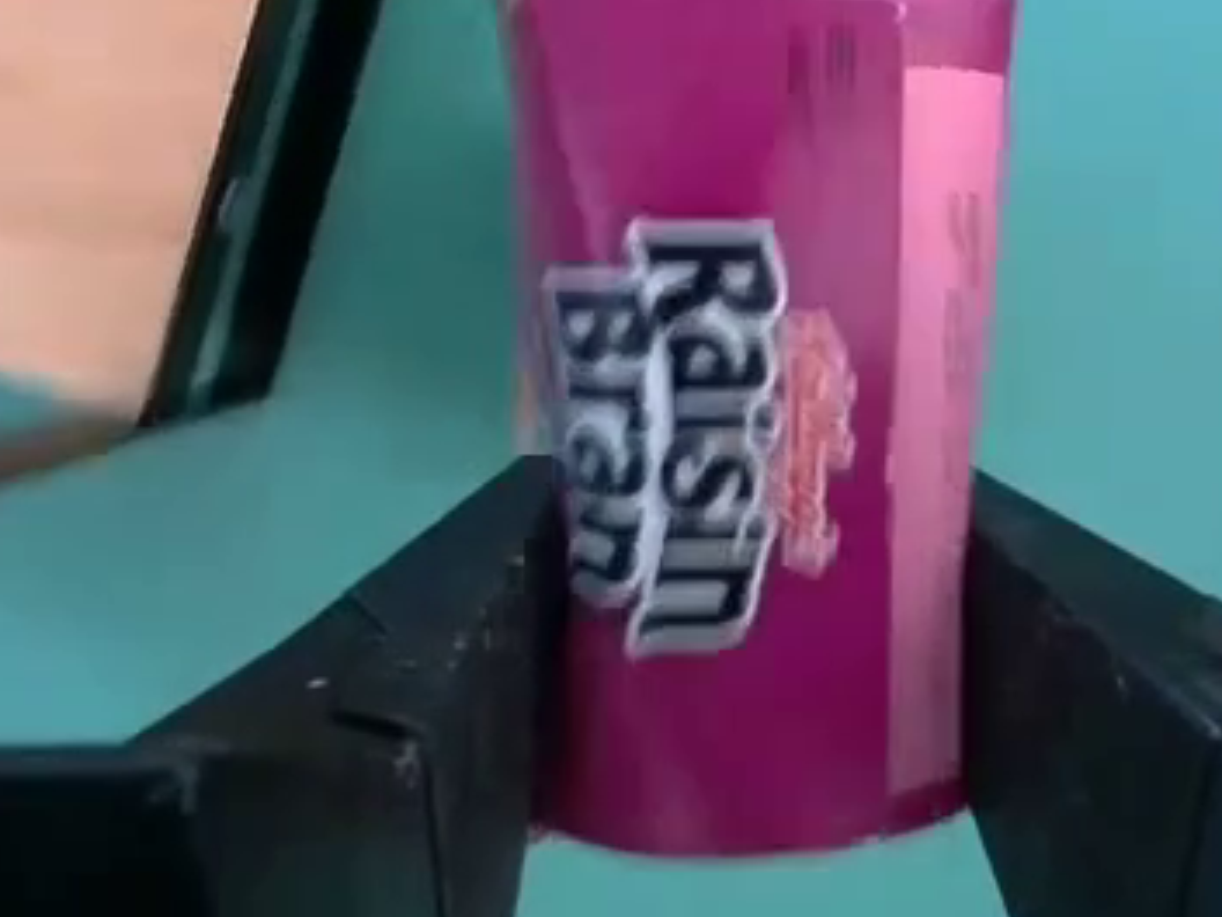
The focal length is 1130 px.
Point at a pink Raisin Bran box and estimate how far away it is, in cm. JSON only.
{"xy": [758, 88], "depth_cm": 7.8}
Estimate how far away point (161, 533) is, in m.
0.213
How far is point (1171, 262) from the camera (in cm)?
20.0
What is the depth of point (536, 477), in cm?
9.9
